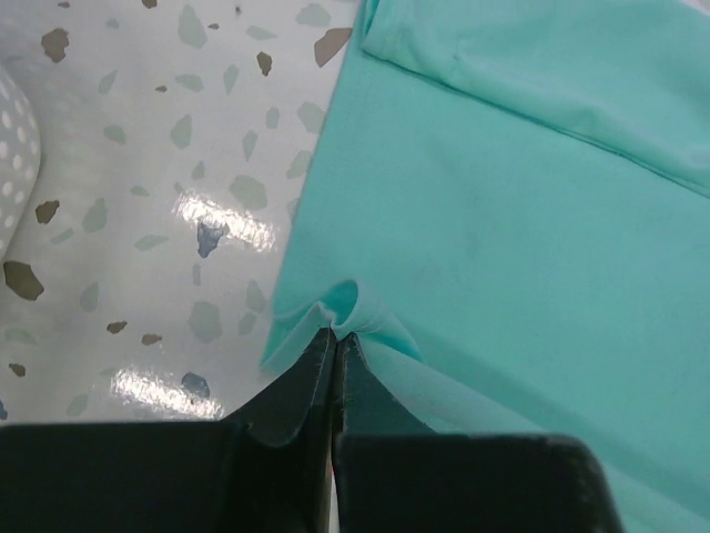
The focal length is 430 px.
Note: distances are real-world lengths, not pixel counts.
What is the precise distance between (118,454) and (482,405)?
20.4 cm

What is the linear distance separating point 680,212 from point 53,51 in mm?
336

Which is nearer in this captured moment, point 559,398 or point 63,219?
point 63,219

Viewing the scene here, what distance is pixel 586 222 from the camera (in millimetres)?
233

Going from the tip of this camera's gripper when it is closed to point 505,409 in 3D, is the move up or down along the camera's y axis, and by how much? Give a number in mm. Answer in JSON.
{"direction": "down", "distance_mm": 46}

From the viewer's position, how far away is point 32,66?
204 mm

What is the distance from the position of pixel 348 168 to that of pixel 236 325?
9.6 cm

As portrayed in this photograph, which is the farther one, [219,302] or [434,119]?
[434,119]

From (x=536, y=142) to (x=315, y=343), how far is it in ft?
0.589

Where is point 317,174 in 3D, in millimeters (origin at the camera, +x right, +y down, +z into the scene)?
(-22, -48, 218)

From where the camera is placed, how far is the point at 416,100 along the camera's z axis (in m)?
0.229

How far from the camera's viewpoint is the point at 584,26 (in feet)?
0.807

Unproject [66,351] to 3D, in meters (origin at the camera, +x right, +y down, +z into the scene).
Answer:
(-0.136, 0.037, 0.196)

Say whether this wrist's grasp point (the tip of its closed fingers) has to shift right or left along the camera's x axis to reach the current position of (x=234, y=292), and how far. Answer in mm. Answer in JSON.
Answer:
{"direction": "left", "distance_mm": 53}

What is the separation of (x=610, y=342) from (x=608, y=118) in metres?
0.126

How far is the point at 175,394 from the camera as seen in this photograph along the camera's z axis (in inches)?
7.90

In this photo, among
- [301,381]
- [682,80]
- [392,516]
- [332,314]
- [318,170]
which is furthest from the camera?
[682,80]

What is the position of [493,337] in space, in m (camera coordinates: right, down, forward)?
(0.067, 0.034, 0.221)

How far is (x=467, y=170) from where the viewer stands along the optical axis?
0.749ft

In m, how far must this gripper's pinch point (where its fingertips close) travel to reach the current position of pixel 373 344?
0.053

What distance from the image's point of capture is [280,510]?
0.181 ft

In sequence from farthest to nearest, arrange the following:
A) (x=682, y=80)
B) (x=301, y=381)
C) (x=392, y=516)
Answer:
(x=682, y=80)
(x=301, y=381)
(x=392, y=516)

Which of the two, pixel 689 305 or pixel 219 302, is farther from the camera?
pixel 689 305

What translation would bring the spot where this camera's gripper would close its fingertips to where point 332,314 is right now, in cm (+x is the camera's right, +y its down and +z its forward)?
(-0.5, -0.5, 4.3)

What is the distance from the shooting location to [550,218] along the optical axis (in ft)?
0.757

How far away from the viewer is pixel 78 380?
196 mm

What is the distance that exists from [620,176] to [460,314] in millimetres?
122
